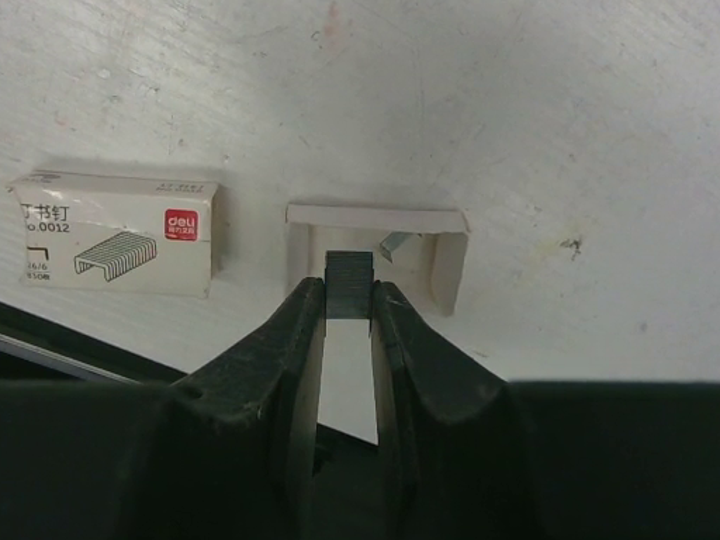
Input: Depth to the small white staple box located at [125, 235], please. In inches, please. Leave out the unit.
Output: 5.8
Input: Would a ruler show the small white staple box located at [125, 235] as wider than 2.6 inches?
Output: no
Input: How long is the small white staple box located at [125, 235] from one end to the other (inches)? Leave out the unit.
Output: 1.9
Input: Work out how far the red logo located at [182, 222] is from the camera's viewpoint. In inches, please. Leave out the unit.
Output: 5.8
